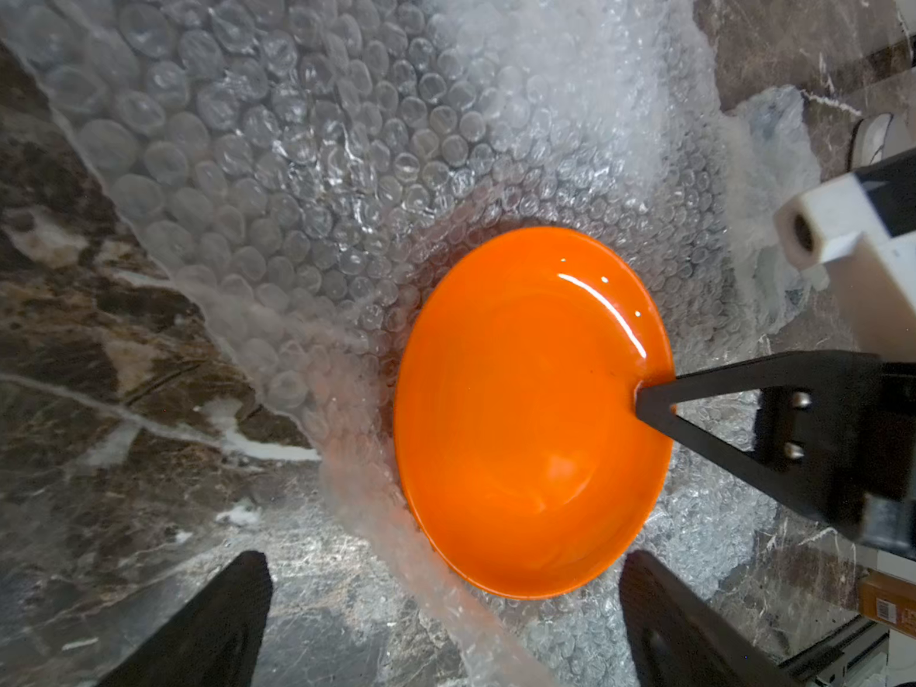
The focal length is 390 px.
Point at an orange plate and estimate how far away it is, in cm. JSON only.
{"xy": [534, 466], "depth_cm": 18.6}
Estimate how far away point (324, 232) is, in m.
0.14
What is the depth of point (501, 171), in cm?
16.3
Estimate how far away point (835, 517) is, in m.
0.16
